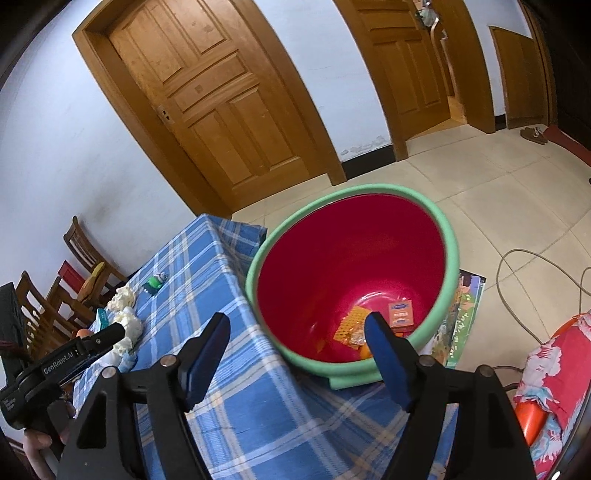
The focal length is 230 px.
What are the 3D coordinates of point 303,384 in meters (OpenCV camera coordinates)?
(0.007, 0.131, 0.207)

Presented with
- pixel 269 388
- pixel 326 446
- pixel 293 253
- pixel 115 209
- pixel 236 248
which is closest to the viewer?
pixel 326 446

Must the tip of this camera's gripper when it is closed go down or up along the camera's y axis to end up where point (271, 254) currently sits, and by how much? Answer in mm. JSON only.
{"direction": "up", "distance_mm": 40}

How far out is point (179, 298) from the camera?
11.46 inches

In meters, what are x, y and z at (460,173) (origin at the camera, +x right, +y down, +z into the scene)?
(0.900, -0.459, 0.944)

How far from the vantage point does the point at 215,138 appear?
4.182 ft

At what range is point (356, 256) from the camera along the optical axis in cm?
38.7

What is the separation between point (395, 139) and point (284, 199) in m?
0.827

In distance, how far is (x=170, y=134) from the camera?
1176mm

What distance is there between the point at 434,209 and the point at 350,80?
112.4 cm

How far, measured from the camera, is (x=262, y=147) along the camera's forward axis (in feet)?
4.434

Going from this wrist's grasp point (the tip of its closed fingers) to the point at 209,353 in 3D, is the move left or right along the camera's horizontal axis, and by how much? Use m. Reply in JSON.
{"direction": "left", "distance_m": 0.036}

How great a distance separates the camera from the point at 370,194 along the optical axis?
0.289 metres

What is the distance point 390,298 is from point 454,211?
713 millimetres

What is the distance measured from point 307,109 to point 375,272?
0.998 m

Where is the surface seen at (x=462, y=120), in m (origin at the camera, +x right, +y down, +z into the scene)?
(1.414, -1.157, 1.270)

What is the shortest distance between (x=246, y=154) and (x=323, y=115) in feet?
1.943

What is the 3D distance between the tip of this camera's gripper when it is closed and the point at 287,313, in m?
0.215

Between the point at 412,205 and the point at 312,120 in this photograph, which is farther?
the point at 312,120

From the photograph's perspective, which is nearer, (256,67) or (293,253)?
(293,253)

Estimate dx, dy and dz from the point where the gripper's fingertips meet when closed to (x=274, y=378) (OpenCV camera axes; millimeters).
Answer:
(-18, 59, 30)

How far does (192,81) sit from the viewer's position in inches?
38.29

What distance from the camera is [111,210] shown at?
1.244 metres

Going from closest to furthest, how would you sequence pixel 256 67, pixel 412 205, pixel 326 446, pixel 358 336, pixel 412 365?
pixel 412 365
pixel 326 446
pixel 412 205
pixel 358 336
pixel 256 67

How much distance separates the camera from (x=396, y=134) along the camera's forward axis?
3.635 ft

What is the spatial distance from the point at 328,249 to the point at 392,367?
0.984 feet
